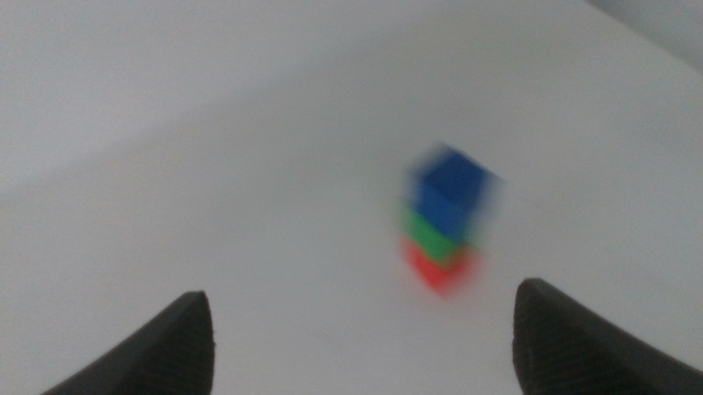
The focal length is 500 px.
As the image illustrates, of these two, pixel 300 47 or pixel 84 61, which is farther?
pixel 300 47

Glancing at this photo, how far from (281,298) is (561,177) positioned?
14.27 inches

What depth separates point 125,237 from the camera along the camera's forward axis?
0.585 meters

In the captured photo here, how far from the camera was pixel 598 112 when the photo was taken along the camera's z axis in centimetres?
66.9

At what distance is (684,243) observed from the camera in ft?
1.772

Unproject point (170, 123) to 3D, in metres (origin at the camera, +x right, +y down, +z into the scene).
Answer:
(-0.247, -0.102, 0.663)

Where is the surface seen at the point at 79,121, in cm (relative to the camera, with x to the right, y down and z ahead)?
(-32.5, -9.2, 58.5)

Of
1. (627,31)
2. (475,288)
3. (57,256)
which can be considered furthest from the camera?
(627,31)

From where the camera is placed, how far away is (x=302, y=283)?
53.6 centimetres

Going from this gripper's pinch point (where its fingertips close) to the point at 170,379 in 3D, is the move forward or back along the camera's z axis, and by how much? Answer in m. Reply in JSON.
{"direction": "back", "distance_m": 0.025}

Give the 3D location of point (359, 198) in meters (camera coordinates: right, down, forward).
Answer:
(0.004, -0.002, 0.605)

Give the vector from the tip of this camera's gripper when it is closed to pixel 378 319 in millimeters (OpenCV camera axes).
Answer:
(18, 94, 388)

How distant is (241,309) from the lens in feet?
1.713

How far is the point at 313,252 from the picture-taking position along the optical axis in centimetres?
56.0

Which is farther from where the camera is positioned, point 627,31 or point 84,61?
point 627,31

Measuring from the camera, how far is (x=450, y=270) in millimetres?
504

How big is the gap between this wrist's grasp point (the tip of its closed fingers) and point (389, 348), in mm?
389

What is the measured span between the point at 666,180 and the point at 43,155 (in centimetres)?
73.7

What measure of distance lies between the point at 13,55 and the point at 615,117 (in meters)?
0.707

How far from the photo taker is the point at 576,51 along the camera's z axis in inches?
29.51

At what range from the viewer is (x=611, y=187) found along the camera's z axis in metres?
0.592

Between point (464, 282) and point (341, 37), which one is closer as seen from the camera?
point (464, 282)

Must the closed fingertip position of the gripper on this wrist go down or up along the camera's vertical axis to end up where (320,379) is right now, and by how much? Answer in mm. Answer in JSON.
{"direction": "down", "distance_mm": 142}

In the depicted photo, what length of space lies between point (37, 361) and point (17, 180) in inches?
8.83

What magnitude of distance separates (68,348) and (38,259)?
129 mm

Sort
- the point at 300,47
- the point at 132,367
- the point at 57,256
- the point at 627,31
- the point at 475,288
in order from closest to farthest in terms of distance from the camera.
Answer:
the point at 132,367
the point at 475,288
the point at 57,256
the point at 300,47
the point at 627,31

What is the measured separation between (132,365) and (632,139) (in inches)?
26.88
